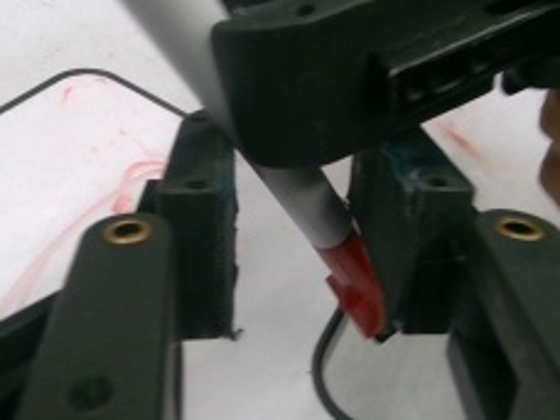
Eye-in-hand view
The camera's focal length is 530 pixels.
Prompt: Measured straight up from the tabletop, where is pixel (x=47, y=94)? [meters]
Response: 0.000 m.

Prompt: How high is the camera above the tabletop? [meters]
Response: 0.155 m.

